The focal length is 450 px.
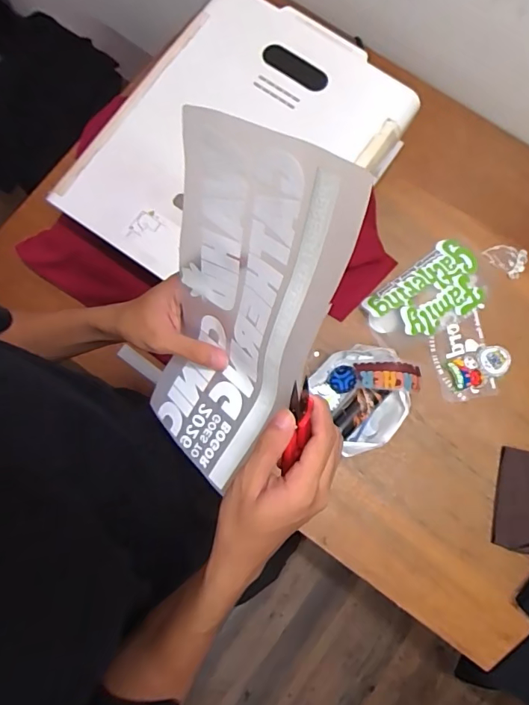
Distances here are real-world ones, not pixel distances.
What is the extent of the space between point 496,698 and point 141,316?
73.80 inches

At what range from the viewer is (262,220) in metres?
0.292

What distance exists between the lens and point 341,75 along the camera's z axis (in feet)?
2.484

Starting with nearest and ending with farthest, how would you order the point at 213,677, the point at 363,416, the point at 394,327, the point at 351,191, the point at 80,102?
the point at 351,191 → the point at 363,416 → the point at 394,327 → the point at 213,677 → the point at 80,102

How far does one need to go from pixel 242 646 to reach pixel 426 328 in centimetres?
129.3

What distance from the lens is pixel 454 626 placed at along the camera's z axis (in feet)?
2.547

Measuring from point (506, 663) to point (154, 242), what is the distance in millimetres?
924

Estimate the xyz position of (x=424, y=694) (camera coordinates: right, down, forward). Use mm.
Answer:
(538, 1152, 1508)

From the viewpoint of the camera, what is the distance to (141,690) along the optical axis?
0.385m

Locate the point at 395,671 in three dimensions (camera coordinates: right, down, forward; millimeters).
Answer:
(441, 1075, 1507)

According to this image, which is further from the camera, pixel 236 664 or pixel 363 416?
pixel 236 664

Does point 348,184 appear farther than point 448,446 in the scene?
No

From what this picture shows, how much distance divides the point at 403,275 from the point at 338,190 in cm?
66.1

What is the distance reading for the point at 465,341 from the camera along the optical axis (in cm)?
86.3

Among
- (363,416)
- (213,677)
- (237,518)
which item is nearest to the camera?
(237,518)

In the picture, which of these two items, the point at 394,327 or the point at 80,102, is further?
the point at 80,102

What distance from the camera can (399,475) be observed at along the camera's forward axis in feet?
2.670

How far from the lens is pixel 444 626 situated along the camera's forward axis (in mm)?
773

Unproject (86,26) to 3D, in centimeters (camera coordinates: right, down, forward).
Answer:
(-64.1, -117.4, 161.1)

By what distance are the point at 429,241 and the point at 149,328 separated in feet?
2.299

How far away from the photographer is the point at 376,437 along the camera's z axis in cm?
79.3

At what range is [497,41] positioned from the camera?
840 mm

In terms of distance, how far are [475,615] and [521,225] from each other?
75.2 centimetres
